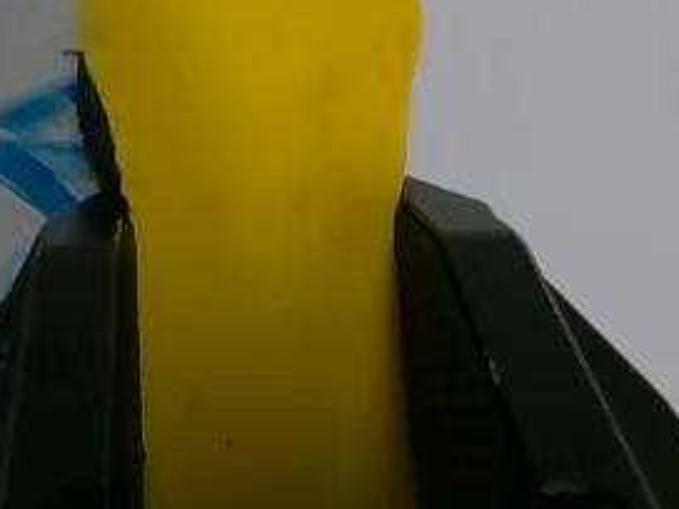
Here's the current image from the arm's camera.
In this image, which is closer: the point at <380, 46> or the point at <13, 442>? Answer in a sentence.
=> The point at <380, 46> and the point at <13, 442> differ in depth, and the closer of them is the point at <13, 442>.
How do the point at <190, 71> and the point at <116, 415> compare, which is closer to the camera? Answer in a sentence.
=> Of the point at <190, 71> and the point at <116, 415>, nearest the camera position is the point at <116, 415>.
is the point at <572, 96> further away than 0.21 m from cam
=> no
